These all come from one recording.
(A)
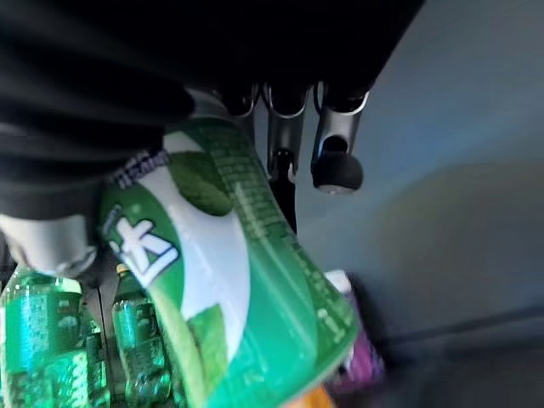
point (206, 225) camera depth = 6.2 cm
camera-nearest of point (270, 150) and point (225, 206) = Point (225, 206)
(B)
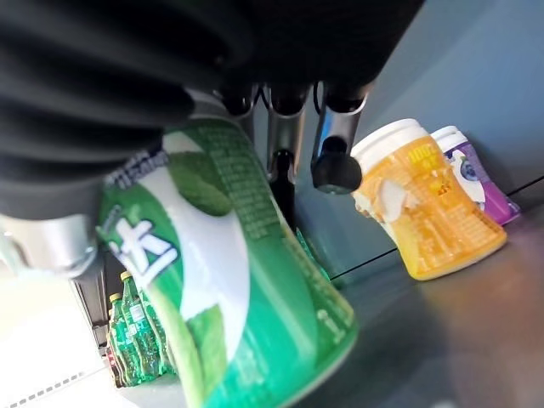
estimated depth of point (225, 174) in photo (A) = 6.7 cm
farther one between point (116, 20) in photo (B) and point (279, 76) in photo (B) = Point (279, 76) in photo (B)
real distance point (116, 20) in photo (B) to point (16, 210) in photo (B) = 4.7 cm
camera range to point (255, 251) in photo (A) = 6.3 cm
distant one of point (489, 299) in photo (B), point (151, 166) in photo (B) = Point (489, 299) in photo (B)
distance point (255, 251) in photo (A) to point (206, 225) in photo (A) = 1.3 cm
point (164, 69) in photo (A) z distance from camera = 5.2 cm
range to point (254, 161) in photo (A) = 7.7 cm
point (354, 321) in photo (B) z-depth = 6.9 cm
